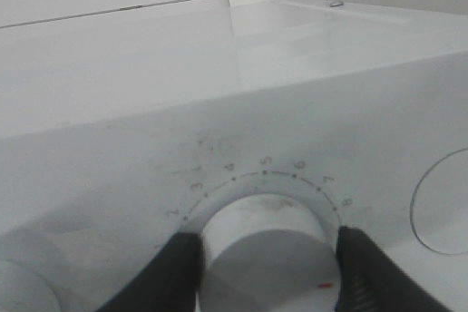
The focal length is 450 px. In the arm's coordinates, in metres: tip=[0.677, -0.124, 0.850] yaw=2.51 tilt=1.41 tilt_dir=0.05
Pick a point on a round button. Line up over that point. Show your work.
Round button: at (465, 198)
Where the gripper would land: (265, 265)
Gap right in the picture ≈ -0.008 m (measured parallel to the ground, though from here the point appears right of the landing spot)
Gap up in the picture ≈ -0.002 m
Picture right, in the arm's axes = (cos(yaw), sin(yaw)) = (cos(2.51), sin(2.51)) = (-0.807, 0.590)
Picture up, in the arm's axes = (-sin(yaw), cos(yaw)) = (-0.590, -0.807)
Move = gap right · picture right + gap up · picture up = -0.008 · (-0.807, 0.590) + (-0.002) · (-0.590, -0.807) = (0.008, -0.003) m
Target = tip + move = (0.677, -0.124) + (0.008, -0.003) = (0.685, -0.127) m
Length of the move = √(0.008² + (-0.003)²) = 0.009 m
Lined up to begin with (within 0.02 m)? 0.009 < 0.02, so yes
